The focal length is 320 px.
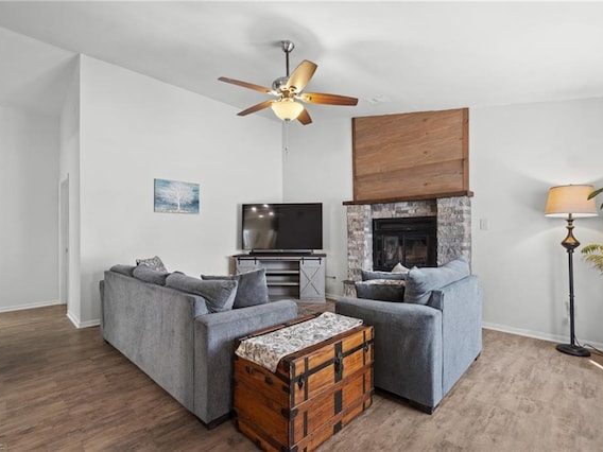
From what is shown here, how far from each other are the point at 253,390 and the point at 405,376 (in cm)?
102

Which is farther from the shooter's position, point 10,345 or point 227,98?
point 227,98

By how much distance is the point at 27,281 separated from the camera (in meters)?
4.95

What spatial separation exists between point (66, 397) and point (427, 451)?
239 centimetres

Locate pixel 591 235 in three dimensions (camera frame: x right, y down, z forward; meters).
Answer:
(3.05, 0.09, 3.27)

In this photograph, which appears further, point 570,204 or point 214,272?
point 214,272

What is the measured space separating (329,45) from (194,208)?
292 cm

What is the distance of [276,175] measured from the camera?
19.2 feet

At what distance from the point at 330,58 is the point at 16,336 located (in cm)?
454

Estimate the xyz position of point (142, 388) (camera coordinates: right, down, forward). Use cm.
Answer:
(-117, 120, 236)

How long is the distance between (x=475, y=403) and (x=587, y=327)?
7.16 feet

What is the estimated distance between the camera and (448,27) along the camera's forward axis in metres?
2.60

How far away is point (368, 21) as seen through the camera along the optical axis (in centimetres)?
263

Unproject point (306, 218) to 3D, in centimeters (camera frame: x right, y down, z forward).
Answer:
(8, -13, 528)

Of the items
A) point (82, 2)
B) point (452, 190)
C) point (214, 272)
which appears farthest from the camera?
point (214, 272)

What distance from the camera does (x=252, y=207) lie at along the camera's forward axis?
17.3 feet

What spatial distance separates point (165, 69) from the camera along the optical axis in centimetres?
390

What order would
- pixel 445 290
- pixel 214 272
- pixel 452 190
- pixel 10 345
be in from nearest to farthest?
1. pixel 445 290
2. pixel 10 345
3. pixel 452 190
4. pixel 214 272

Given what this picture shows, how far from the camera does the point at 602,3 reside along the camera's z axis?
7.11ft

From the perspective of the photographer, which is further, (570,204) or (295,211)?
(295,211)

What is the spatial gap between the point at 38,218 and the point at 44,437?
14.6 feet

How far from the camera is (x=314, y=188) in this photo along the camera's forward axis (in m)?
5.50

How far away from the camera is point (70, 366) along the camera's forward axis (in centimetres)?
275
